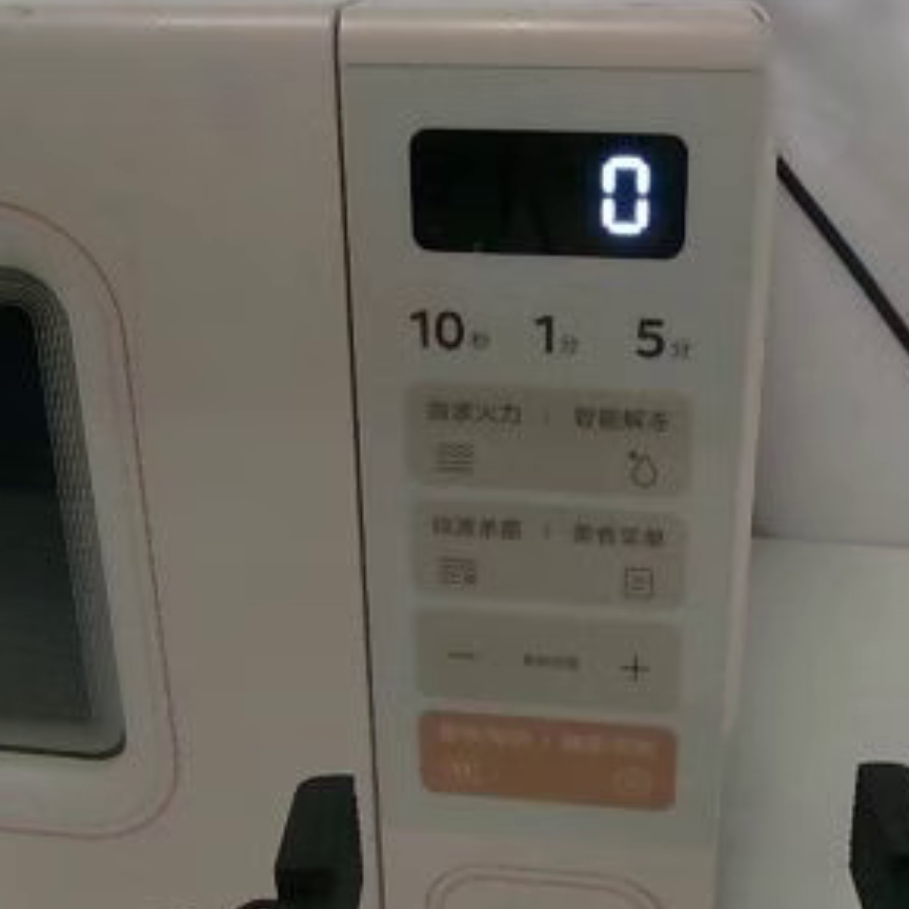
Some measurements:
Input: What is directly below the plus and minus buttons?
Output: A wide button with rounded corners
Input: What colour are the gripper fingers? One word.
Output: Black
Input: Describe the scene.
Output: A close view of the front of a microwave, with part of its door window on the left and its controls on the right. A lit display sits above time buttons and several rows of touch buttons. Two dark gripper fingers show near the bottom of the view, and a dark cable runs across the pale background at the right.
Input: How long is the orange rectangular key @ column 553, row 759 at its longest point? [mm]
Output: Roughly 57 millimetres.
Input: Compute the depth of the control panel @ column 553, row 579 in camera coordinates. [mm]
Output: Roughly 259 millimetres.
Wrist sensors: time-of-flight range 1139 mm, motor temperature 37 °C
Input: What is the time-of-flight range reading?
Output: The time-of-flight range reading is 1139 mm.
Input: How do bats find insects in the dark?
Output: Many bats use echolocation, making high-pitched calls and listening for the echoes.
